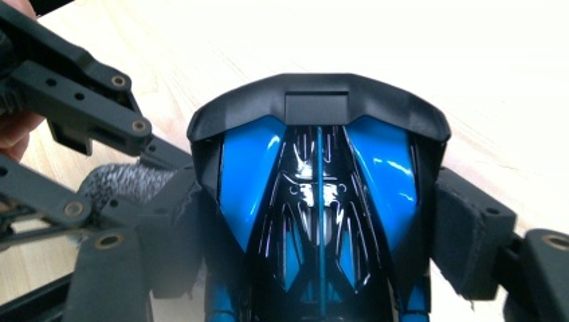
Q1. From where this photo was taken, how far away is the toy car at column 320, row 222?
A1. 7.1 centimeters

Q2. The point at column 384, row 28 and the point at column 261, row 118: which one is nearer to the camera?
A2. the point at column 261, row 118

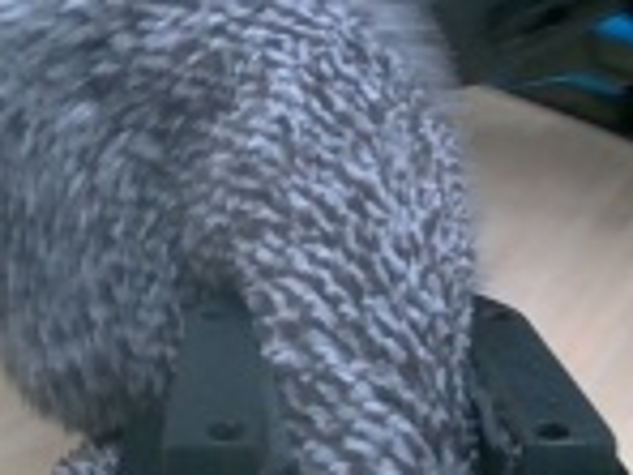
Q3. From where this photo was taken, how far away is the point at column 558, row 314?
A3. 23.7 centimeters

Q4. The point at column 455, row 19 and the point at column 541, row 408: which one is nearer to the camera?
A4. the point at column 541, row 408

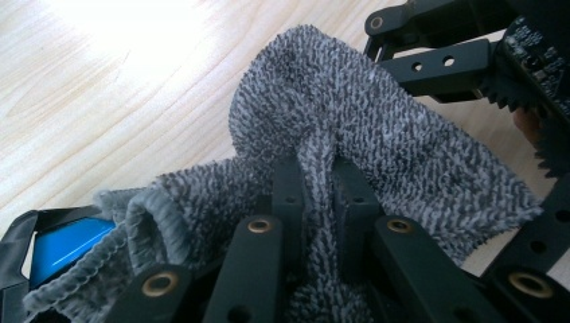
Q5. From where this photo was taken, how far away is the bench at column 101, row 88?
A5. 17.5 centimeters

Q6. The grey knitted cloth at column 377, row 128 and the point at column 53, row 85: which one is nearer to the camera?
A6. the grey knitted cloth at column 377, row 128

